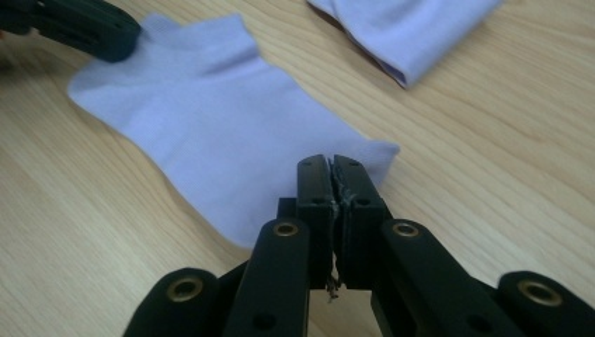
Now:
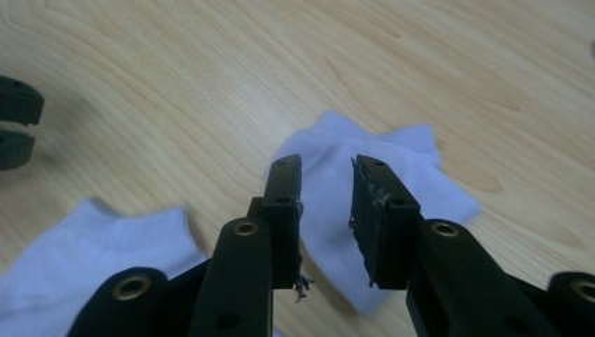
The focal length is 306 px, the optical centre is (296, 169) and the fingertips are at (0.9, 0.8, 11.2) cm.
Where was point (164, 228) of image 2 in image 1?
[225, 27]
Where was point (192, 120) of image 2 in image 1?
out of view
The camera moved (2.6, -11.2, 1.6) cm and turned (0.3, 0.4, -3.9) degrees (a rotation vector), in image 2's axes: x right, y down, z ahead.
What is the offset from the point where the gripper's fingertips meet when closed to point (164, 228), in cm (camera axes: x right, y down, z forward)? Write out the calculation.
Same point in image 1: (225, 27)
Lens distortion: small
Without the rotation = (225, 27) rotated by (-0.3, -0.4, 3.9) degrees = (233, 24)
Shift in y = 24 - 228 = -204 px
Pixels from centre = 24 - 169 = -145 px
Depth = (focal length * move down - pixels from centre * move ahead) / shift = (306 * (-11.2) - (-145) * 1.6) / (-204) = (-3427.2 - (-232)) / (-204) = -3195.2 / (-204) = 15.7 cm
Right of the camera = (x - centre x) * depth / focal length = (164 - 296) * 15.7 / 306 = -6.8 cm
Down from the camera = (y - centre y) * depth / focal length = (228 - 169) * 15.7 / 306 = 3.0 cm
From the fingertips = (right, down, depth) - fingertips = (-6.8, 3.0, 15.7) - (0.9, 0.8, 11.2) = (-7.7, 2.2, 4.5) cm
Would closing now pinch that exact spot? no
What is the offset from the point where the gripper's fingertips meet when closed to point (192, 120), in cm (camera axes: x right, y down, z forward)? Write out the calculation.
Same point in image 1: out of view, so can't triangulate
Depth by eye ~ 19.4 cm
Right of the camera = (x - centre x) * depth / focal length = (192 - 296) * 19.4 / 306 = -6.6 cm
Down from the camera = (y - centre y) * depth / focal length = (120 - 169) * 19.4 / 306 = -3.1 cm
From the fingertips = (right, down, depth) - fingertips = (-6.6, -3.1, 19.4) - (0.9, 0.8, 11.2) = (-7.5, -3.9, 8.2) cm
Would closing now pinch that exact spot? no
